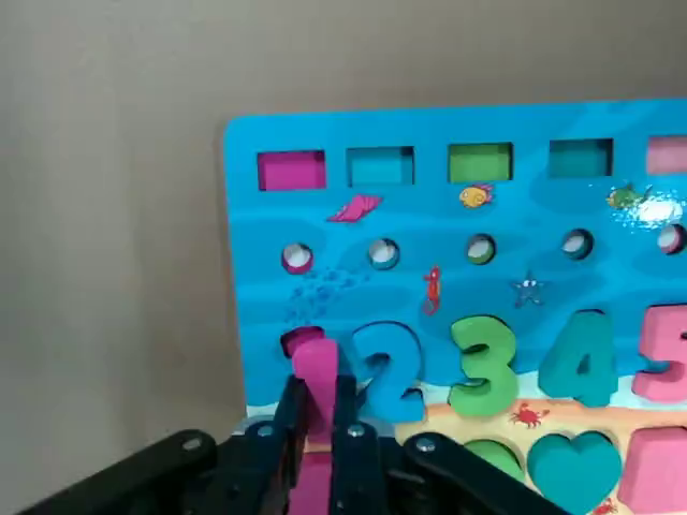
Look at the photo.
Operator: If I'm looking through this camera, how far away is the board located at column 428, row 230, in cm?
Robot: about 17.0 centimeters
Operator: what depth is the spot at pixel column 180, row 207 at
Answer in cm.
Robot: about 16.8 centimeters
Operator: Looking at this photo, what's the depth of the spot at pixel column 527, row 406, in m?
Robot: about 0.182 meters
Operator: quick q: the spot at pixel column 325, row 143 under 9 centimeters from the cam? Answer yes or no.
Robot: no
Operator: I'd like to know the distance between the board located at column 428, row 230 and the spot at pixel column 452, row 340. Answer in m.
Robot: about 0.048 meters
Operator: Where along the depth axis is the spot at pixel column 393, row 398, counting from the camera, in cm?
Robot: about 17.2 centimeters
